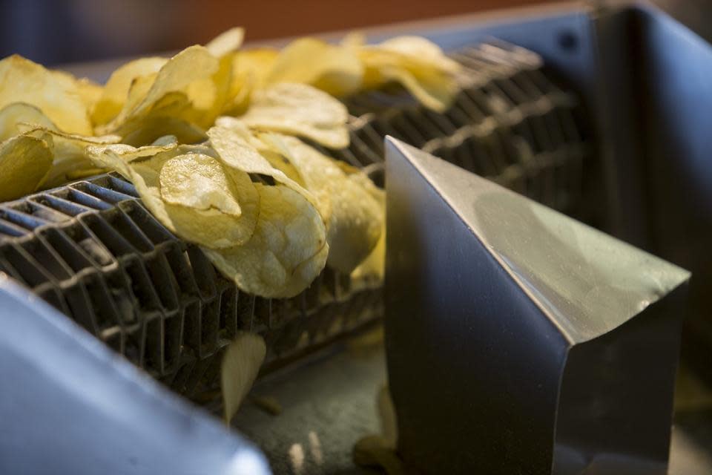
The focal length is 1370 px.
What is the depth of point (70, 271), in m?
0.422
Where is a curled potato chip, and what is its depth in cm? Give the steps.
Position in the image: (190, 205)
Opposite edges: (89, 147), (255, 225)
Span in pixels = sqrt((255 - 89)^2 + (225 - 147)^2) = 183 px
Actual span: about 6.0 cm
Distance from the camera = focal length * actual span / span in pixels = 1370 * 6.0 / 183 = 44.9 cm
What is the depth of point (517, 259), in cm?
44.7
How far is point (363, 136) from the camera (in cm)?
57.4
